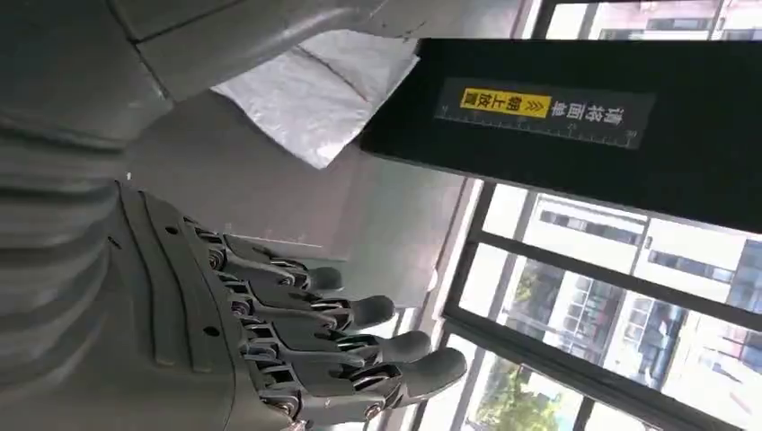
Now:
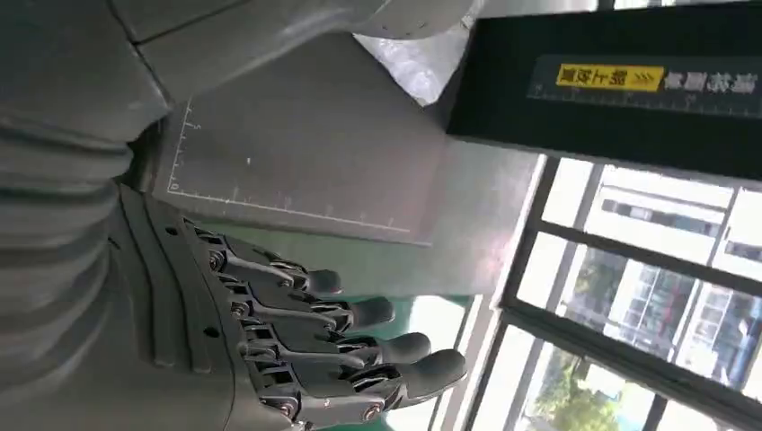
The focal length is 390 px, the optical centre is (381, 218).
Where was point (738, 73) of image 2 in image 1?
[609, 107]
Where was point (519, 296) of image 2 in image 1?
[462, 306]
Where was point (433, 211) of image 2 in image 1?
[350, 227]
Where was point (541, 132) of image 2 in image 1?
[446, 152]
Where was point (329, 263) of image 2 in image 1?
hidden
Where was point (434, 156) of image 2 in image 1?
[349, 172]
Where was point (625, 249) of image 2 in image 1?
[560, 259]
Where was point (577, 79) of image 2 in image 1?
[479, 103]
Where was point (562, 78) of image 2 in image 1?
[465, 101]
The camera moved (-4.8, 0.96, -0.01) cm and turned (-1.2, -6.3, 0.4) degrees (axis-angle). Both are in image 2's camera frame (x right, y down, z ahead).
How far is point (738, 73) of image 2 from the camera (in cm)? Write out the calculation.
Match in image 1: (609, 107)
Lens distortion: small
Corrected for the turn = (609, 107) rotated by (1.2, 6.3, -0.4) degrees = (672, 87)
Shift in x = 672 - 738 = -66 px
Pixels from centre = 672 - 381 = 291 px
Depth = (focal length * move right - pixels from centre * move ahead) / shift = (390 * (-4.8) - 291 * (-0.01)) / (-66) = (-1872 - (-2.91)) / (-66) = -1869.09 / (-66) = 28.3 cm
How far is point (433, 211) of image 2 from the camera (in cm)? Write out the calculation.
Match in image 1: (350, 227)
Lens distortion: small
Corrected for the turn = (350, 227) rotated by (1.2, 6.3, -0.4) degrees = (393, 219)
Shift in x = 393 - 433 = -40 px
Pixels from centre = 393 - 381 = 12 px
Depth = (focal length * move right - pixels from centre * move ahead) / shift = (390 * (-4.8) - 12 * (-0.01)) / (-40) = (-1872 - (-0.12)) / (-40) = -1871.88 / (-40) = 46.8 cm
